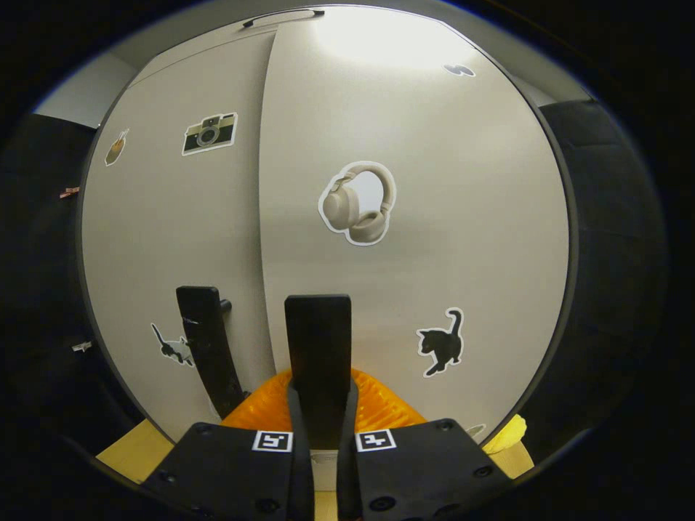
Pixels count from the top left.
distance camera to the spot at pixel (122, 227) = 5.6 inches
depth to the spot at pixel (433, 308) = 5.4 inches
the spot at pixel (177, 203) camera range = 5.6 inches
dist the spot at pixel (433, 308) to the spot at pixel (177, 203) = 8.1 inches
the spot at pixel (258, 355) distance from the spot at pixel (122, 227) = 7.6 inches
